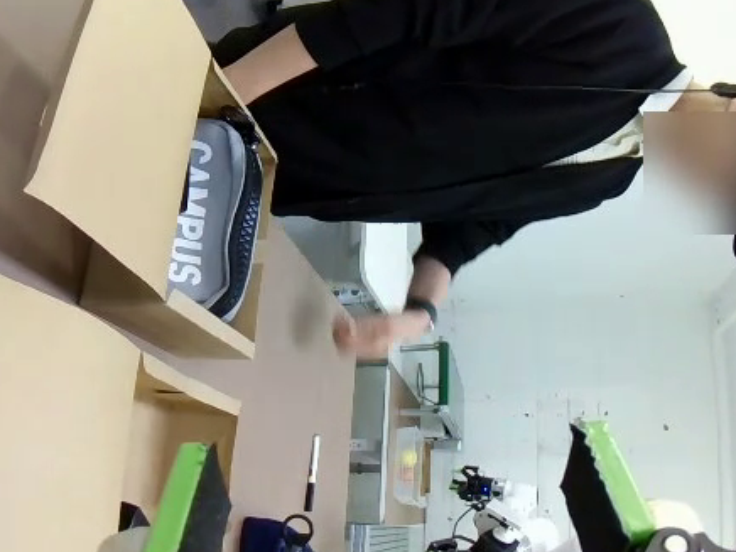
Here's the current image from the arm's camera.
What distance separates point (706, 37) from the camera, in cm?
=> The distance from the camera to point (706, 37) is 251.5 centimetres.
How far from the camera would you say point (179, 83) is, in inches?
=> In this image, the depth of point (179, 83) is roughly 18.5 inches.
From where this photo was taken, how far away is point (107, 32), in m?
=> The depth of point (107, 32) is 0.347 metres.
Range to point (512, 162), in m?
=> In this image, the depth of point (512, 162) is roughly 0.843 metres.
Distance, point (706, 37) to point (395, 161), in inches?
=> Taking depth into account, point (706, 37) and point (395, 161) are 99.3 inches apart.
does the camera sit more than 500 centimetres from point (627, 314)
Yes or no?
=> No
